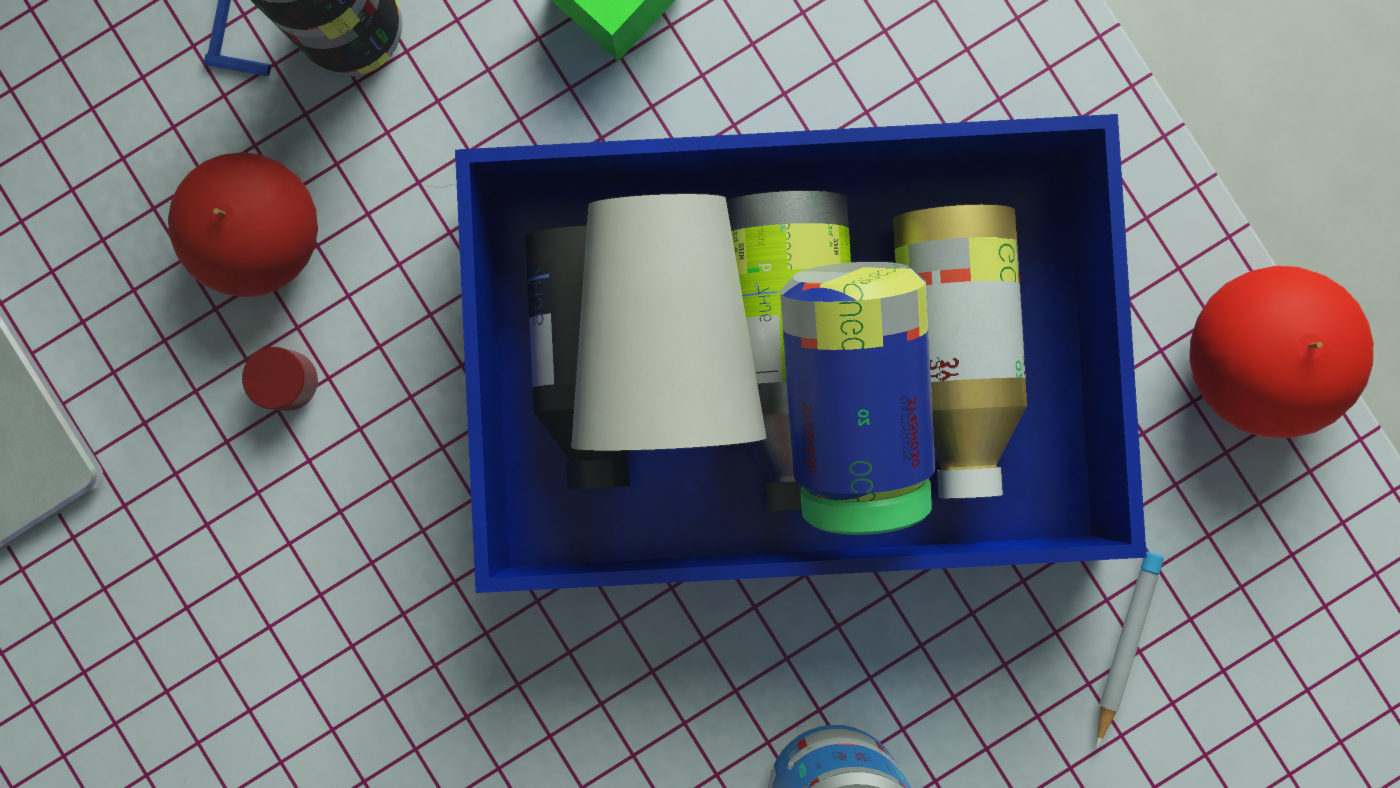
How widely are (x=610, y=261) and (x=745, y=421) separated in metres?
0.088

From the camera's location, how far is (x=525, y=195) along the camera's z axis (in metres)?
0.767

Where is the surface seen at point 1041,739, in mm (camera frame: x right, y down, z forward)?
(168, 170, 757)

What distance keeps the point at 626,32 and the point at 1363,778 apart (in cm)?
51.3

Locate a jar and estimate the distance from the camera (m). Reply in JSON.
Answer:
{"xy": [859, 395], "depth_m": 0.639}

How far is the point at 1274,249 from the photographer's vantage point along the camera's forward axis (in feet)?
4.870

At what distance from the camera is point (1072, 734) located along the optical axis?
2.484ft

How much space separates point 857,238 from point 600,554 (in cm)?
20.2

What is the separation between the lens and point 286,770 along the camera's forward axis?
759 mm

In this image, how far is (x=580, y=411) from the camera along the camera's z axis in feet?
2.151

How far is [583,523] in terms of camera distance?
0.760 meters

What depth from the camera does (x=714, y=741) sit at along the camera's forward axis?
758 mm

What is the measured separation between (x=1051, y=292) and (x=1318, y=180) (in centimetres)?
85.3

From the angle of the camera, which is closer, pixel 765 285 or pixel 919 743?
pixel 765 285

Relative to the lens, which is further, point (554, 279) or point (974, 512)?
point (974, 512)

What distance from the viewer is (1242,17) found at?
4.901 ft

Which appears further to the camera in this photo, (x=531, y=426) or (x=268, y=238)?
(x=531, y=426)

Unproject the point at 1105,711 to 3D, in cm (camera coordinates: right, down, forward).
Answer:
(19.8, 15.5, 75.0)

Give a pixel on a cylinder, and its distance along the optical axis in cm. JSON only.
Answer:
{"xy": [279, 379], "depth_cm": 74.0}
